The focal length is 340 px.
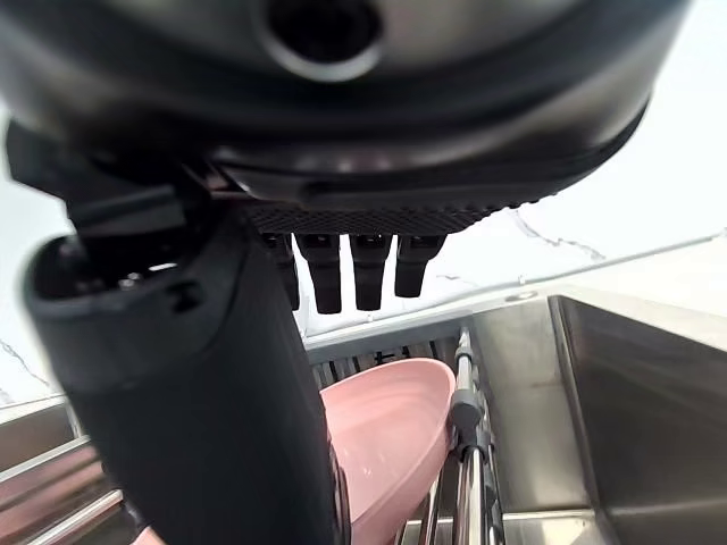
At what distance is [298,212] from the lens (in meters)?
0.069

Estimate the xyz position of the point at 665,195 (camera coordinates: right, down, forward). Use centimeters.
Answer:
(35.8, -10.6, 40.4)

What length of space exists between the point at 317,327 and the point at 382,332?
0.357 feet

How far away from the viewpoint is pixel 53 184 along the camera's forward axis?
49 millimetres

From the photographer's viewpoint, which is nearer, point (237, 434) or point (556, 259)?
point (237, 434)

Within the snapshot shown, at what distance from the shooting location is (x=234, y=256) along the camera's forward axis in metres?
0.057

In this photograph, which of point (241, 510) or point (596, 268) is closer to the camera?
point (241, 510)

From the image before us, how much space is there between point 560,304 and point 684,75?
344 millimetres

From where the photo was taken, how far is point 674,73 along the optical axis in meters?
0.385

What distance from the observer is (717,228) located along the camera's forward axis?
0.390 meters

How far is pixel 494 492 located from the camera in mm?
128

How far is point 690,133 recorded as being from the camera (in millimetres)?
388

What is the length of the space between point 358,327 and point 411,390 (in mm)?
185

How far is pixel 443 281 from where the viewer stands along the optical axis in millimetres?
506

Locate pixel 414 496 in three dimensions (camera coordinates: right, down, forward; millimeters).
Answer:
(21, 85, 139)

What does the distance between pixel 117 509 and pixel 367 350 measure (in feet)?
0.834

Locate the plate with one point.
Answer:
[385,437]

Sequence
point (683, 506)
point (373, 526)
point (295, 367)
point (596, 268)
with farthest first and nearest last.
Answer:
point (596, 268)
point (683, 506)
point (373, 526)
point (295, 367)
